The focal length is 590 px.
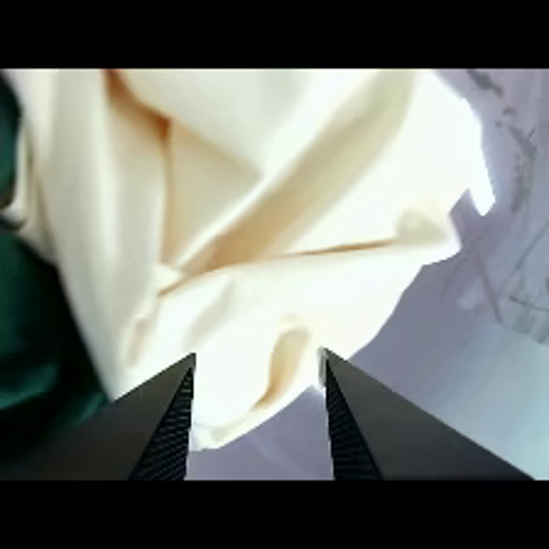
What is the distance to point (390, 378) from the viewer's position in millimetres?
547

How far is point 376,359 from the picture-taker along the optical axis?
519mm

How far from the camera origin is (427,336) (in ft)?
1.85

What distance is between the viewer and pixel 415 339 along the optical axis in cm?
55.1

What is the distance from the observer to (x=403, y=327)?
528 millimetres
